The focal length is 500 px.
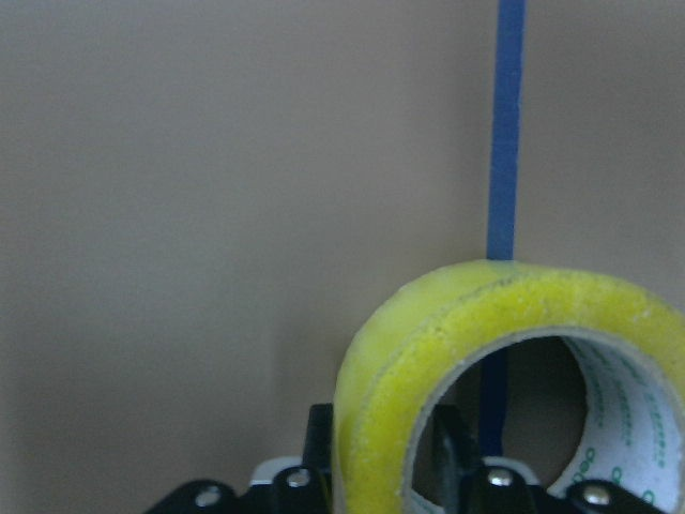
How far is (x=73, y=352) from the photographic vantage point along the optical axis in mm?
168

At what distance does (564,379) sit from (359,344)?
0.08 metres

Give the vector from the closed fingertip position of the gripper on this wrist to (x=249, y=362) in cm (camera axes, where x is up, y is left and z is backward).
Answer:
(2.1, 4.6, -1.3)

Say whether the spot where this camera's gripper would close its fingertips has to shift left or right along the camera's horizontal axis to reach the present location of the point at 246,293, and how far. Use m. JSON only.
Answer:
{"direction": "left", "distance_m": 0.047}

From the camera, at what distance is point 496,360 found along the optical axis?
17.9cm

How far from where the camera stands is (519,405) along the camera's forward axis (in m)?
0.18

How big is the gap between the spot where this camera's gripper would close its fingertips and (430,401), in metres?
0.04

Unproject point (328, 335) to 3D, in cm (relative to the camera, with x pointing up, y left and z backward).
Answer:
(-2.7, 0.6, -17.5)

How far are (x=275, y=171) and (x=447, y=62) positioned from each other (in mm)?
71

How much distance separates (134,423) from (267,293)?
6.4 cm

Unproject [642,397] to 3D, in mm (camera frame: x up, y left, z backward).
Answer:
(-42, -90, -149)

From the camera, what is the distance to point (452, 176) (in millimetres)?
175

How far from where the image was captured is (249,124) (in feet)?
0.55

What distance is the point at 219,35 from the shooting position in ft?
0.55

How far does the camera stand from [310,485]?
10.9cm

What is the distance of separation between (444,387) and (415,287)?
0.151 feet

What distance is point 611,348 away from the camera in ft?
0.46

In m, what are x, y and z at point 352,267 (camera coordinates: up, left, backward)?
(-0.003, -0.003, -0.174)

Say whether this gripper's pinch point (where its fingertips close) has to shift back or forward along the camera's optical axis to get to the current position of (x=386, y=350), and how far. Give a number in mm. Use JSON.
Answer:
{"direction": "back", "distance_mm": 22}

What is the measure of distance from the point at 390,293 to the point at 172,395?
83 mm

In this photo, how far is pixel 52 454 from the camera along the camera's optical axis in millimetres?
169

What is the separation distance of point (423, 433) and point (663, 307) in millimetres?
74
